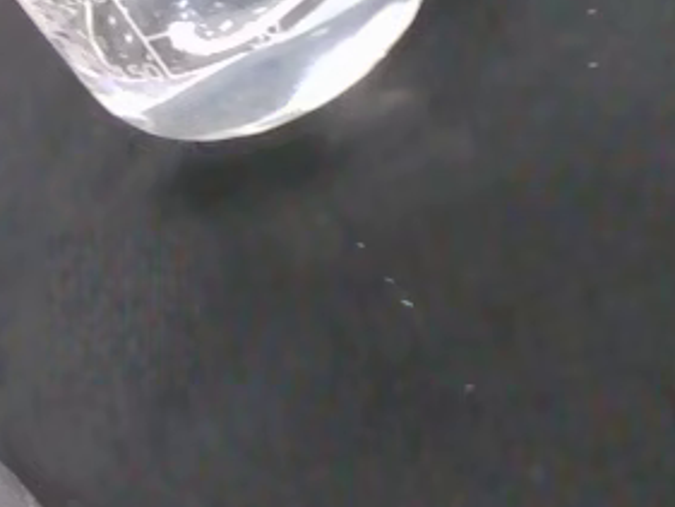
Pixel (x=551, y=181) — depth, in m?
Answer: About 0.201 m.
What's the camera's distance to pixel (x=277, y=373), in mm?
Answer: About 200 mm.
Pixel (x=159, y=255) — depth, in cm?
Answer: Depth: 22.1 cm.
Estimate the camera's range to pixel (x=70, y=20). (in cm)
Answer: Pixel (x=70, y=20) sits about 21.2 cm away.
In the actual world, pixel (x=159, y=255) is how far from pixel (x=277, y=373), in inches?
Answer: About 1.3 in.
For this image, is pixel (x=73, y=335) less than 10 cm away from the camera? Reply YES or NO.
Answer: NO
